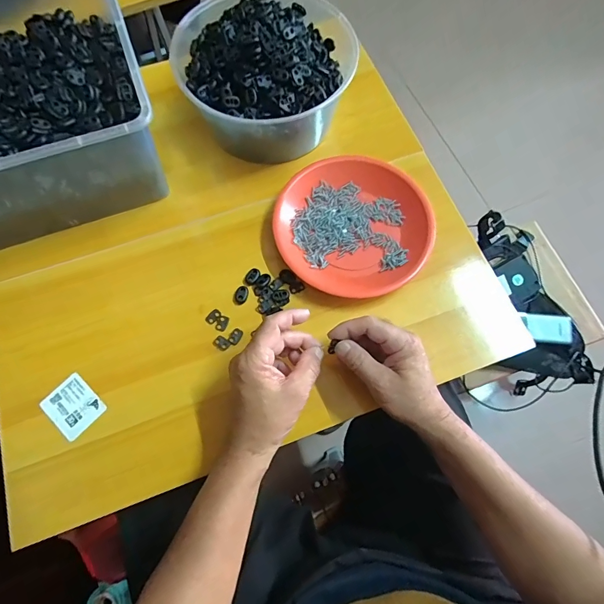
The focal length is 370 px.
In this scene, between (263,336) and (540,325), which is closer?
(263,336)

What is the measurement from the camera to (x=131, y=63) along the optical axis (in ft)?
1.27

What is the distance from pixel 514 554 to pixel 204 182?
0.56 metres

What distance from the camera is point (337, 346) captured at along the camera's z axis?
0.39 metres

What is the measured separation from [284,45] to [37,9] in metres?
0.42

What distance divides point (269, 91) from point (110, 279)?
0.34m

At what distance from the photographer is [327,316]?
0.45 metres

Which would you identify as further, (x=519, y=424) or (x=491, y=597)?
(x=519, y=424)

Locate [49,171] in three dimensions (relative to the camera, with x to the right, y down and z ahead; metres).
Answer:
(-0.277, -0.143, 0.412)

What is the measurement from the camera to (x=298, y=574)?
1.388ft

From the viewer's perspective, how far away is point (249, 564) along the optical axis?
415 mm

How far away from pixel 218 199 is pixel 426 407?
1.348 feet

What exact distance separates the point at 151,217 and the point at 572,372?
0.78 meters

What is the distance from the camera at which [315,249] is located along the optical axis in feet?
1.54

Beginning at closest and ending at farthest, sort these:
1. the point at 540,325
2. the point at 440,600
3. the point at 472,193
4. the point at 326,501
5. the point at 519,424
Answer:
the point at 440,600 < the point at 326,501 < the point at 540,325 < the point at 519,424 < the point at 472,193

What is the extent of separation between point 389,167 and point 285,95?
0.16 meters

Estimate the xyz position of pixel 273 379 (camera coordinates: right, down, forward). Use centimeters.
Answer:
(-2.6, 7.1, 34.3)

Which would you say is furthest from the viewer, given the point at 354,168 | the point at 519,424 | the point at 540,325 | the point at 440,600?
the point at 519,424

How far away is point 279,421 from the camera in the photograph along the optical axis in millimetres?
334

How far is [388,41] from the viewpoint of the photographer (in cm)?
154.1

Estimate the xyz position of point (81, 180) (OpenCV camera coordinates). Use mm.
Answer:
(-255, -140, 434)

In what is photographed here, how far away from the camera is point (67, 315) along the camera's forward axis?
1.684 feet

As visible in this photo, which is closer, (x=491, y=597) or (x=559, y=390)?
(x=491, y=597)
